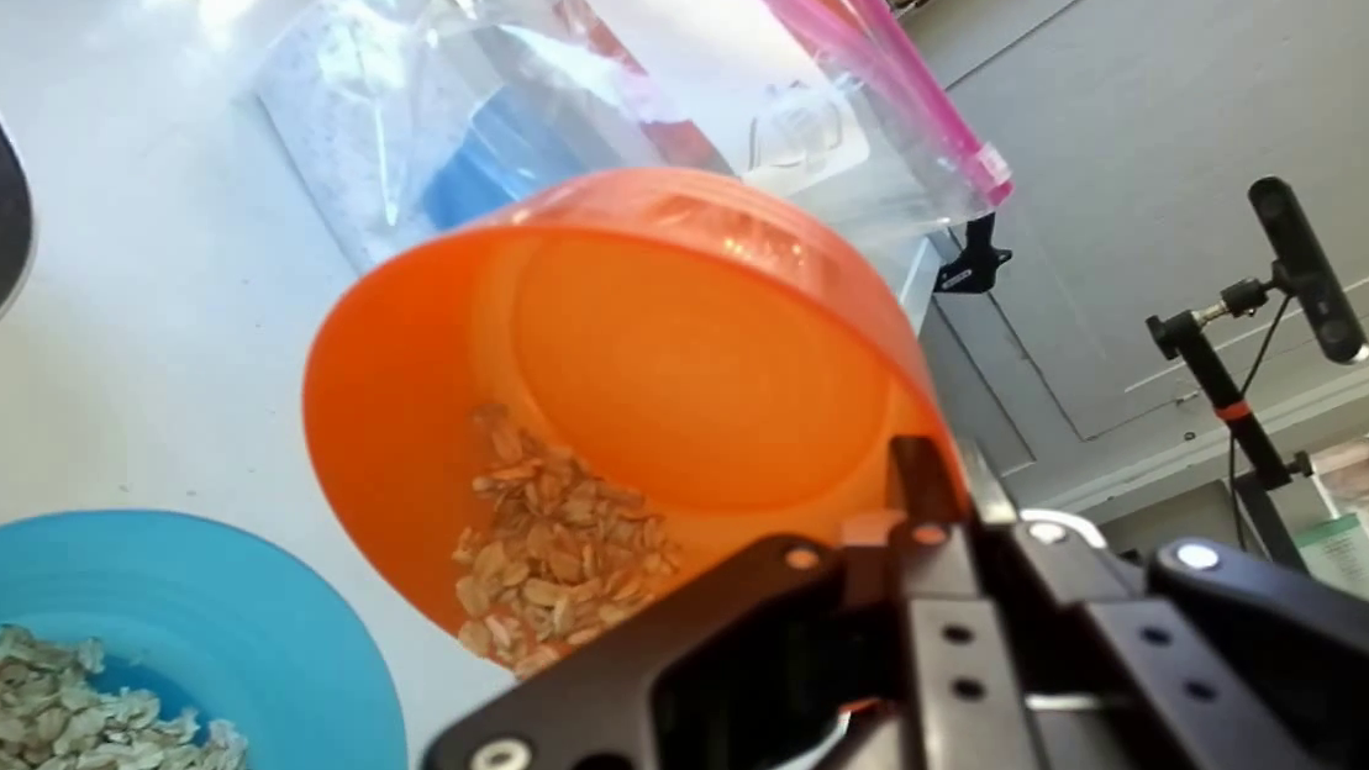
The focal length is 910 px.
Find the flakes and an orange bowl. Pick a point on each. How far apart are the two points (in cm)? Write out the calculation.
Flakes: pixel (561, 553), depth ≈ 19.3 cm
Orange bowl: pixel (696, 369), depth ≈ 18.9 cm
Offset in the image plane ≈ 4.9 cm
Depth offset = 19.3 − 18.9 = 0.4 cm
Distance = √(offset in the image plane² + depth offset²) = √(4.9² + 0.4²) = 4.9 cm
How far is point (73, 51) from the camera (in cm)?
30.2
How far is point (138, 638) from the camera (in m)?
0.226
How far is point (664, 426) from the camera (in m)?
0.198
